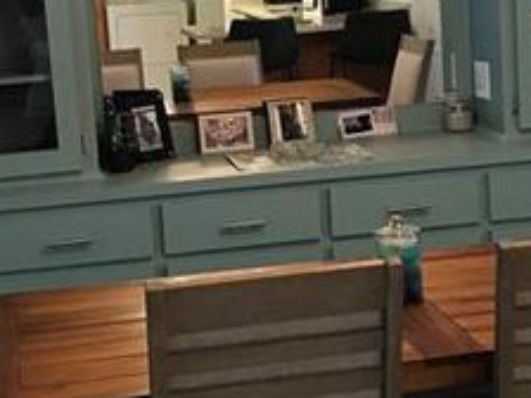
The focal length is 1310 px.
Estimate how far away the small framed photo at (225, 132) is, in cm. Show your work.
Edge pixels: (197, 132), (255, 133)
Actual size ≈ 19.4 cm
Apparent size = √((255 - 197)² + (133 - 132)²) = 58 px
Depth = focal length × actual size / apparent size = 1310 × 19.4 / 58 = 438.2 cm
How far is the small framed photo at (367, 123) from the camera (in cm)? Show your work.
Edge pixels: (336, 127), (397, 120)
Actual size ≈ 21.0 cm
Apparent size = √((397 - 336)² + (127 - 120)²) = 61 px
Depth = focal length × actual size / apparent size = 1310 × 21.0 / 61 = 451.0 cm
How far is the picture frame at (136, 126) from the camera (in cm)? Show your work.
Edge pixels: (131, 89), (130, 171)
Actual size ≈ 27.0 cm
Apparent size = √((131 - 130)² + (171 - 89)²) = 82 px
Depth = focal length × actual size / apparent size = 1310 × 27.0 / 82 = 431.3 cm
